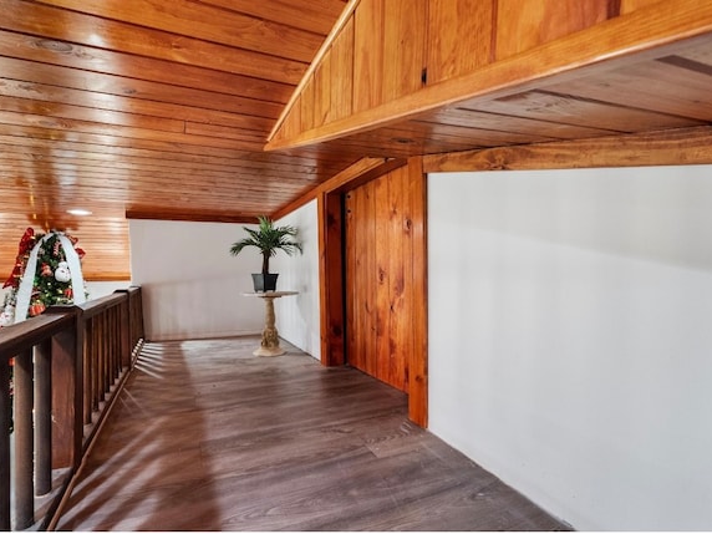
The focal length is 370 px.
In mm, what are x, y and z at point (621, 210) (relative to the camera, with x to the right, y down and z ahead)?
(831, -176, 1208)

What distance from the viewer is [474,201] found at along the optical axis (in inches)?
70.0

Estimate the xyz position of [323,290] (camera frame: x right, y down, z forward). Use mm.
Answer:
(-312, 220, 3474)

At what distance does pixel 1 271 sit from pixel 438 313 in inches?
272

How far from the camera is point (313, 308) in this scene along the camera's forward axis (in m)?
3.81

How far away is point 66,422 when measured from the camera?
5.11ft

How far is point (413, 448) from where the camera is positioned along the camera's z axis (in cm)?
190

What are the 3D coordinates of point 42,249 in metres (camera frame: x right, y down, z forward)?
(-2.39, -0.13, 2.75)

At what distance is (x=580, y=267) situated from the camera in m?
1.33

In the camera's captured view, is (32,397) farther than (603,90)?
Yes

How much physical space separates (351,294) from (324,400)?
3.64 feet

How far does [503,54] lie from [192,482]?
6.19 ft

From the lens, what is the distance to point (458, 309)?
6.16 feet

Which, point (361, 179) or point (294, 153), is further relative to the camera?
point (361, 179)

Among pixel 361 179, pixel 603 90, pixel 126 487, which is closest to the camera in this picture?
pixel 603 90

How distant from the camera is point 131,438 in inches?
77.3

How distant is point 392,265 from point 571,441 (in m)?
1.65

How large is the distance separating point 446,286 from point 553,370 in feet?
2.17

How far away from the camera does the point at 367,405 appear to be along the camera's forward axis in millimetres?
2470

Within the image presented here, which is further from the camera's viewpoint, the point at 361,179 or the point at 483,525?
the point at 361,179

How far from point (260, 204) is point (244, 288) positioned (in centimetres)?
144

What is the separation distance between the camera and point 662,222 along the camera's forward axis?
1.11 meters

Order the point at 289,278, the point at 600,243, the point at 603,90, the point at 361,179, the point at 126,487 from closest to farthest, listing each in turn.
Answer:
the point at 603,90 < the point at 600,243 < the point at 126,487 < the point at 361,179 < the point at 289,278
